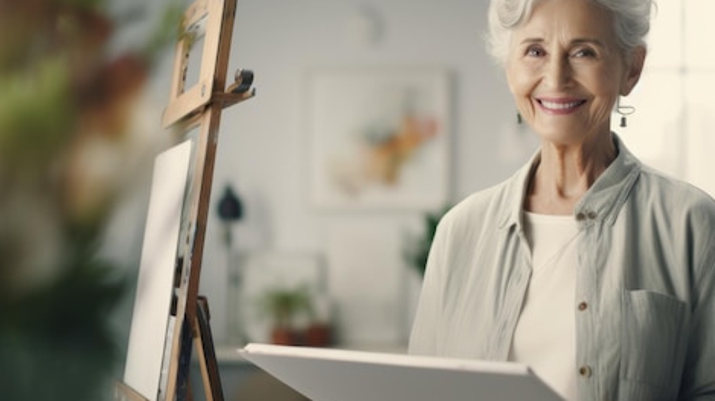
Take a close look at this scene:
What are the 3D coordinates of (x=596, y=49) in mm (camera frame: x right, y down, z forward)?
(350, -221, 1466)

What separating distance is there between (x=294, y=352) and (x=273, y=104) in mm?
3718

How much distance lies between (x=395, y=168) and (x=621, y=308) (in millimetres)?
3445

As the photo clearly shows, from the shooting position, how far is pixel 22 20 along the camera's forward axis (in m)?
3.10

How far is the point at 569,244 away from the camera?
1516mm

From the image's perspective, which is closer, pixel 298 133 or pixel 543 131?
pixel 543 131

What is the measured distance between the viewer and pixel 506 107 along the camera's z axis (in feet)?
15.9

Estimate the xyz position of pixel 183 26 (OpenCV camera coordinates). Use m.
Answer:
(-0.39, -0.39, 2.26)

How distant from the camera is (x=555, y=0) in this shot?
1.48m

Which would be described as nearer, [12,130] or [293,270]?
[12,130]

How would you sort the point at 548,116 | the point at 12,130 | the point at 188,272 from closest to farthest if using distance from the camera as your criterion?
the point at 548,116
the point at 188,272
the point at 12,130

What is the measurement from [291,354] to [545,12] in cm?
64

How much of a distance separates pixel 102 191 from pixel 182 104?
46.9 inches

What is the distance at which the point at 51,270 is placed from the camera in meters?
3.14

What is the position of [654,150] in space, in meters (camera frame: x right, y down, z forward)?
(1.45, -0.25, 4.90)

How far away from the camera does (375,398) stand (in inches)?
51.9

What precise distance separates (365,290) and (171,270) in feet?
9.30

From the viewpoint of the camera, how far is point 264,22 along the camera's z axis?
488cm

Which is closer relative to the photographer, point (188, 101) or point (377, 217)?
point (188, 101)

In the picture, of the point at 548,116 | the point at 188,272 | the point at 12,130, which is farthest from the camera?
the point at 12,130

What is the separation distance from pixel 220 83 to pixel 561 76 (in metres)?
0.72

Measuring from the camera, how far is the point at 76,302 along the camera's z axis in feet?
10.6

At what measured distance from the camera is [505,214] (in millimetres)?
1570
